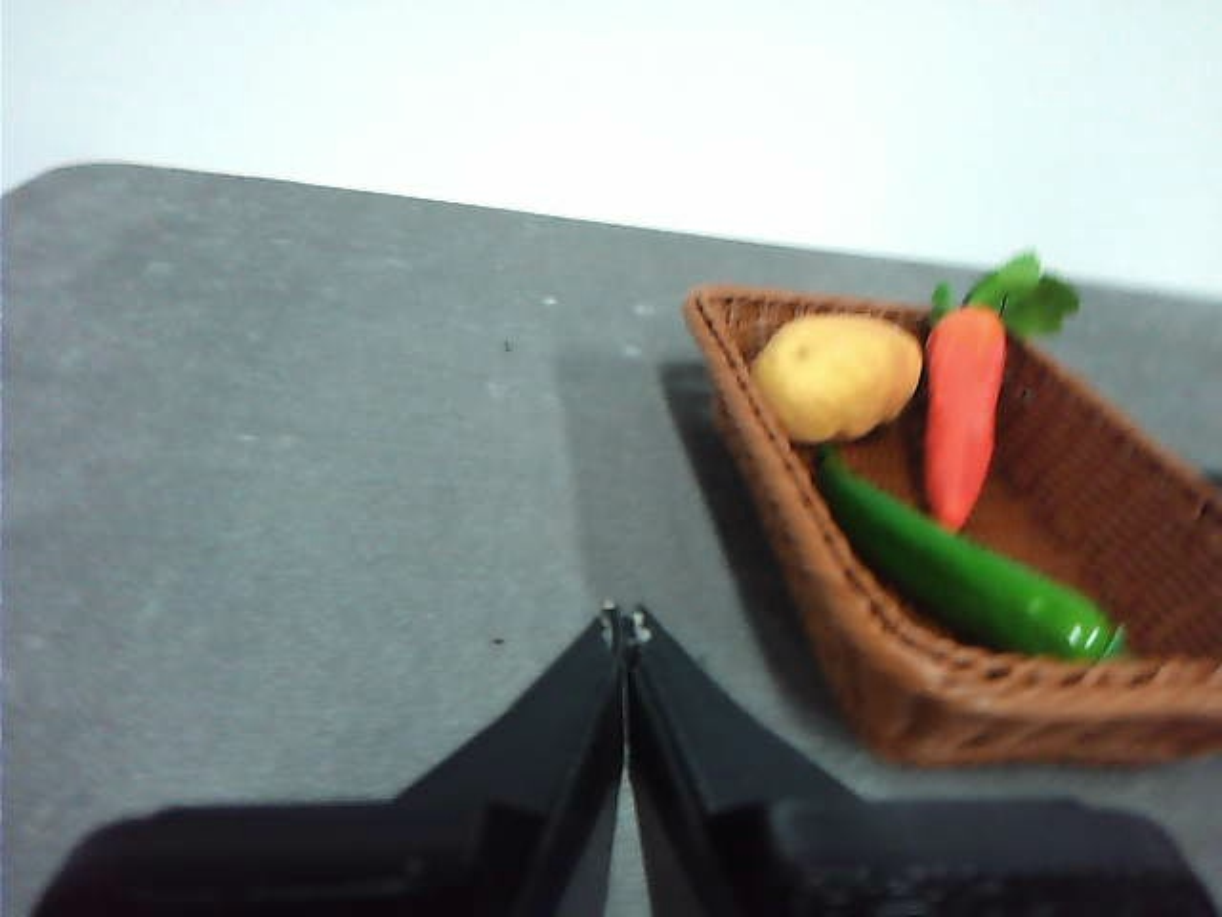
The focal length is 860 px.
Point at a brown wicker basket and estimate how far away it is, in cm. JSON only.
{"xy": [865, 629], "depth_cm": 24.8}
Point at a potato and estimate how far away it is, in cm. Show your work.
Position in the image: (835, 375)
Edge pixels: (837, 314), (837, 440)
Size in the image = 440 - 314 = 126 px
Actual size ≈ 6.4 cm
Depth = focal length * actual size / size in the image = 860 * 6.4 / 126 = 43.7 cm
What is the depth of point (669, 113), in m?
0.70
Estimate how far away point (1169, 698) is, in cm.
24.3
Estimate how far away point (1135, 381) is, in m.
0.63
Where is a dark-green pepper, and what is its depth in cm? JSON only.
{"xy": [965, 572], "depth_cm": 31.9}
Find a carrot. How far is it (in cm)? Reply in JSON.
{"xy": [961, 409], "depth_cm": 40.9}
